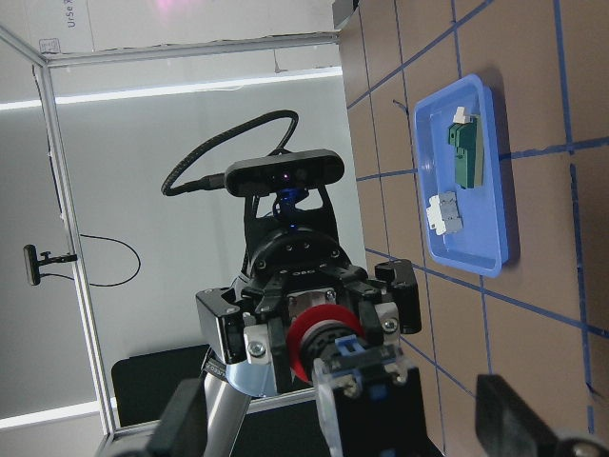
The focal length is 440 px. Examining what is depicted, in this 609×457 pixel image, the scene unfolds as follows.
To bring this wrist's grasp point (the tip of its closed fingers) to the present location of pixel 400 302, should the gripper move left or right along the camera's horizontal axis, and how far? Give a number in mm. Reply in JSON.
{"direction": "right", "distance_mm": 38}

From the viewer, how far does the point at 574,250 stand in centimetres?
58.3

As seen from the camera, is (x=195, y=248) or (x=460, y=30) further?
(x=195, y=248)

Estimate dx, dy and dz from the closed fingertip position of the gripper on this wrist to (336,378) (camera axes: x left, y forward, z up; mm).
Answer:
(2, -16, 9)

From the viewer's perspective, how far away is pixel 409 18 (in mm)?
934

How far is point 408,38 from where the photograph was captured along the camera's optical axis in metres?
0.95

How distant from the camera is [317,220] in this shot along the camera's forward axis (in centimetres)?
33.5

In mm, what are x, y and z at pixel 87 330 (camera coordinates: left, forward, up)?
(691, 1392, -322)

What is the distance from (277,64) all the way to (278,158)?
85.90 inches

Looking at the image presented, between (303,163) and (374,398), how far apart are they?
7.84 inches

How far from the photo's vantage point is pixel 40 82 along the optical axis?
1.35 meters

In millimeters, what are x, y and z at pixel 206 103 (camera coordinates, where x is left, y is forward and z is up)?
(522, 2304, 652)

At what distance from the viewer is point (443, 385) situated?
3.431 feet

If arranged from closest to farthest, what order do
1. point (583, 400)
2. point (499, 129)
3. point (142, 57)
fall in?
point (583, 400) → point (499, 129) → point (142, 57)

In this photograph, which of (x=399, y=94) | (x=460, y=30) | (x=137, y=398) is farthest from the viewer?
(x=137, y=398)

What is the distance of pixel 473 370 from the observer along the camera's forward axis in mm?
898

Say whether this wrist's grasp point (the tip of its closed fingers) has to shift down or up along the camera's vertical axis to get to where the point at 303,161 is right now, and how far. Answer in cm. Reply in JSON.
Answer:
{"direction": "up", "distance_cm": 10.5}

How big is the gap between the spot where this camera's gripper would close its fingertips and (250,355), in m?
0.07

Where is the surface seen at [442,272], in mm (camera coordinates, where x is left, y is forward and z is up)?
(-298, 967, -96)

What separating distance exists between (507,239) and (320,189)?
508mm

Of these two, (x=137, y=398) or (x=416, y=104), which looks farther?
(x=137, y=398)

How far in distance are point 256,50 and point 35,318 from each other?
6.029 ft

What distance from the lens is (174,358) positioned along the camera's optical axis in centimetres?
228.8

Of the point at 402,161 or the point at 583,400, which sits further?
the point at 402,161

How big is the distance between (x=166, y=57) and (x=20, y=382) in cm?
194.6

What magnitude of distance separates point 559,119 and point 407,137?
474mm

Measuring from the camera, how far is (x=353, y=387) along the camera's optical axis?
0.462 feet
